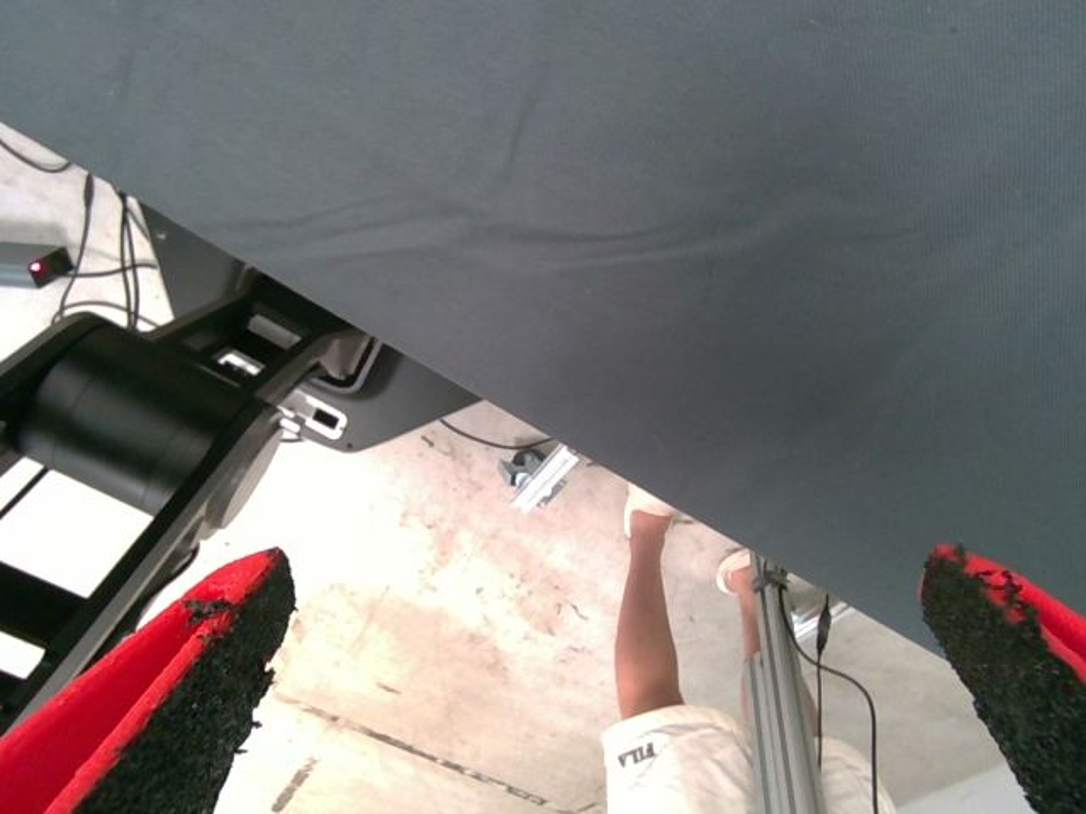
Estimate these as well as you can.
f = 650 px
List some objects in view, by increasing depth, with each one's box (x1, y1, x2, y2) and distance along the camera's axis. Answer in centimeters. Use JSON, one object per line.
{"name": "metal aluminum post", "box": [745, 555, 826, 814], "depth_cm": 87.6}
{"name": "white shorts", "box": [602, 705, 872, 814], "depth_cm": 87.7}
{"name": "black power adapter", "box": [0, 243, 73, 288], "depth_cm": 125.6}
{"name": "metal bracket", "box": [502, 444, 580, 514], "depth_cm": 129.8}

